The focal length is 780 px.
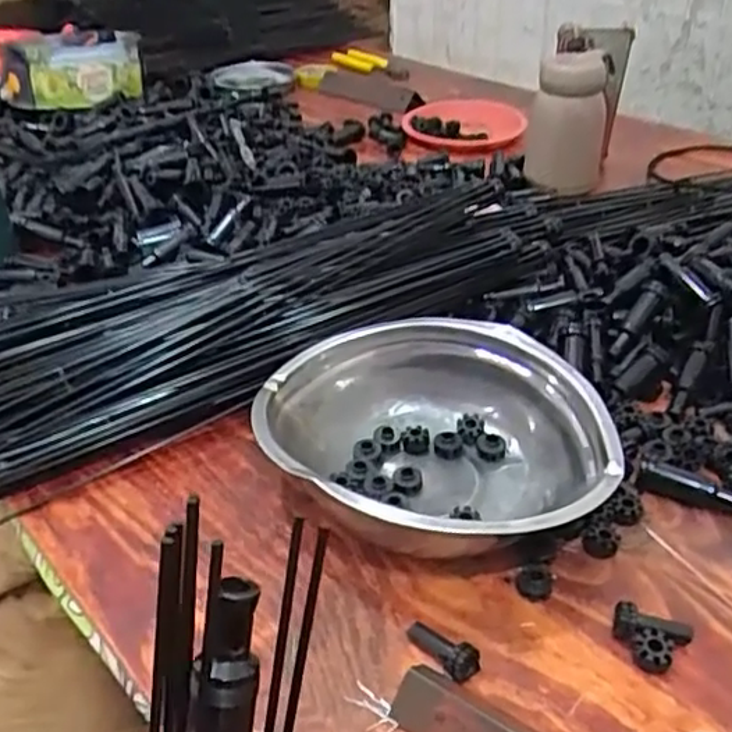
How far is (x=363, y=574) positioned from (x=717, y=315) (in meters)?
0.345

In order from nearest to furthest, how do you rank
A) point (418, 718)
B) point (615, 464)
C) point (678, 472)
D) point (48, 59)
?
point (418, 718)
point (615, 464)
point (678, 472)
point (48, 59)

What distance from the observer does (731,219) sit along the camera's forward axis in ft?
2.643

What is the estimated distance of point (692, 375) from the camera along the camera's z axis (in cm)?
57.1

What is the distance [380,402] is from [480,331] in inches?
3.37

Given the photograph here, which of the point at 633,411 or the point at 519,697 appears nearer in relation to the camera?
the point at 519,697

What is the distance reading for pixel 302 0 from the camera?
1.589 metres

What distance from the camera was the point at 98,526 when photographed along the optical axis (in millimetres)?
487

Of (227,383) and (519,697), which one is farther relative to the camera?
(227,383)

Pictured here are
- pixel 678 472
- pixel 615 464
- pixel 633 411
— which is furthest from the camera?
pixel 633 411

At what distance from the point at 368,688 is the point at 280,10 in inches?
58.14

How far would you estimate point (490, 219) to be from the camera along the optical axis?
67.3 cm

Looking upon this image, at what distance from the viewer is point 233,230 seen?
75.2cm

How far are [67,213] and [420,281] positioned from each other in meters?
0.429

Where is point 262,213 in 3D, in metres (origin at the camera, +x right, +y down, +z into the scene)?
(-0.103, -0.152, 0.777)

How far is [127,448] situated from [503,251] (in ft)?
1.071

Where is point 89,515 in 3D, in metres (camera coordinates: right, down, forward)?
(-0.176, 0.095, 0.497)

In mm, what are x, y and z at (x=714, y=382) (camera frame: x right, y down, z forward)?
(253, 12, 564)

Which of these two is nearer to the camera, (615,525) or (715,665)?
(715,665)

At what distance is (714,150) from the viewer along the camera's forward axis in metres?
1.013

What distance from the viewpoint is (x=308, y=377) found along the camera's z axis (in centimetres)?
53.7

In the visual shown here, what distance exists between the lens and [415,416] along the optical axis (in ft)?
1.807

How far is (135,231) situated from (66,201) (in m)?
0.113
